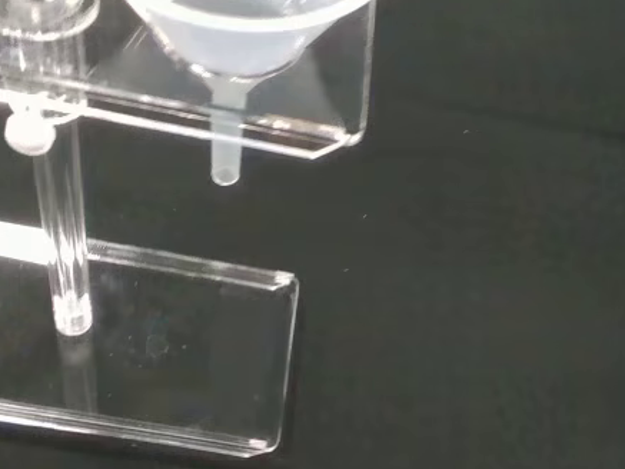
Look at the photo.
### Is the point at 286,56 located more distant from the camera compared to the point at 549,270? Return a boolean.
False

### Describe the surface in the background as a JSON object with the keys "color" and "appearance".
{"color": "black", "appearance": "plain and dark with a few tiny pale specks"}

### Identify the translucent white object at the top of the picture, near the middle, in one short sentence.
It is a translucent plastic funnel.

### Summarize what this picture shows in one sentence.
A clear plastic rack holds a translucent funnel and a clear tube, seen from above against a dark surface.

### What depth does the camera see the stand @ 329,96 at? In inches, please.
9.7 in

